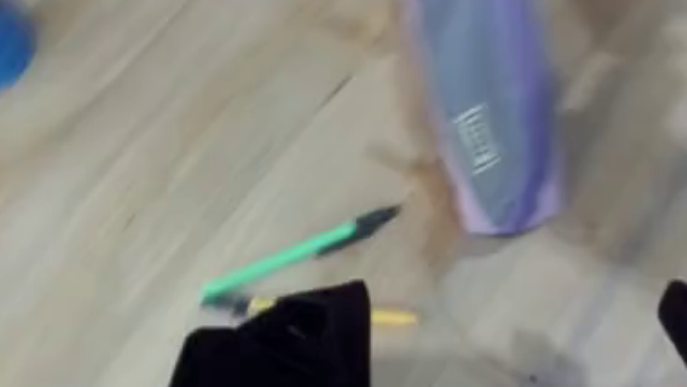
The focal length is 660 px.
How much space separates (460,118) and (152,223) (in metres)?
0.226

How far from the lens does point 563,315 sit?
1.448ft

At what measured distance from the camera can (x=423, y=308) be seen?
1.462ft

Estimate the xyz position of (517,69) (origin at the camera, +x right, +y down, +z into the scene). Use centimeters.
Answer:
(10.2, -7.2, 39.1)

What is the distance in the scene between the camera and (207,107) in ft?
1.635

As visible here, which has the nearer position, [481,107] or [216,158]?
[481,107]

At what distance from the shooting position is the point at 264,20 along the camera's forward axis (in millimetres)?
521

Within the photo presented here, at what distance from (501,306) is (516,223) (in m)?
0.058

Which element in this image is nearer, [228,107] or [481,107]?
[481,107]

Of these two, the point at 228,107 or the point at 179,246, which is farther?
the point at 228,107

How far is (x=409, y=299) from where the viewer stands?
1.469ft

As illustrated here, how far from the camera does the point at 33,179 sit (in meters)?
0.484

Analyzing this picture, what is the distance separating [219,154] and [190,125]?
0.032m

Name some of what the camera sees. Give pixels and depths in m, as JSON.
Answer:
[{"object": "green pen", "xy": [301, 254], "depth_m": 0.452}, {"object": "yellow pen", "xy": [393, 317], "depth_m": 0.439}]

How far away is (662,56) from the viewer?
503 mm

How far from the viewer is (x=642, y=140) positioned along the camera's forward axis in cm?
48.2

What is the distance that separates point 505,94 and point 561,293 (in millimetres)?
146

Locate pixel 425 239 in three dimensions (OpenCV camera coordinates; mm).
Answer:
(58, 33, 462)
